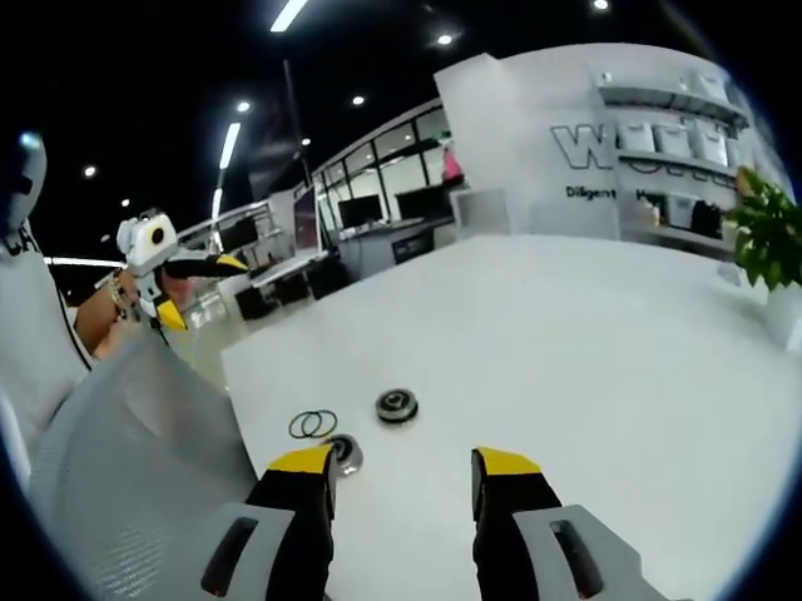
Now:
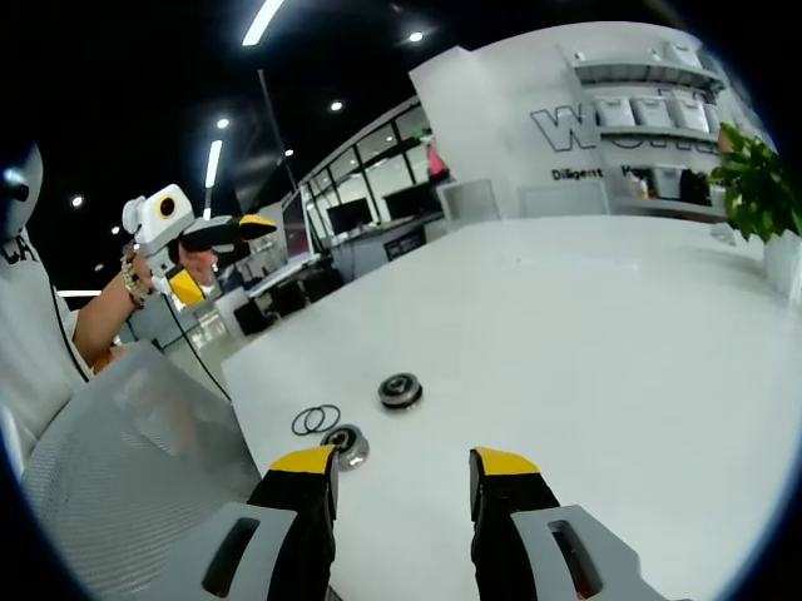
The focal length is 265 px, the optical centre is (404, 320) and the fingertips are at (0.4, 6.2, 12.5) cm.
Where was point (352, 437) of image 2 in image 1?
[348, 447]
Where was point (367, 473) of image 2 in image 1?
[364, 481]
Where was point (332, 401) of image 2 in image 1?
[329, 407]
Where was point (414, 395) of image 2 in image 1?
[410, 411]
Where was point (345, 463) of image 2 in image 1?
[340, 471]
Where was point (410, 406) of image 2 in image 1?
[406, 422]
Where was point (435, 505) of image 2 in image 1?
[432, 514]
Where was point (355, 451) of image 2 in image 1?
[350, 461]
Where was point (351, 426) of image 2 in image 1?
[347, 436]
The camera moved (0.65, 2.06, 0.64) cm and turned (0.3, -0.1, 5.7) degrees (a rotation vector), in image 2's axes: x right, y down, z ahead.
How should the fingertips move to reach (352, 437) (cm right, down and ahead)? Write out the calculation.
Same point in image 1: (348, 447)
Lens distortion: too large to triangulate
Estimated depth: about 20.5 cm
Right of the camera: about -4.3 cm
Down from the camera: about 9.9 cm
Offset = (right, down, depth) - fingertips = (-4.3, 9.9, 20.5) - (0.4, 6.2, 12.5) = (-4.7, 3.7, 8.0) cm
Between the fingers? no
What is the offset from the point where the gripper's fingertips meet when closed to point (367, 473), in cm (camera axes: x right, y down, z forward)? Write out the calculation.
Same point in image 1: (364, 481)
Lens distortion: too large to triangulate
Estimated depth: about 18.9 cm
Right of the camera: about -3.0 cm
Down from the camera: about 12.5 cm
Offset = (right, down, depth) - fingertips = (-3.0, 12.5, 18.9) - (0.4, 6.2, 12.5) = (-3.4, 6.3, 6.4) cm
Between the fingers? no
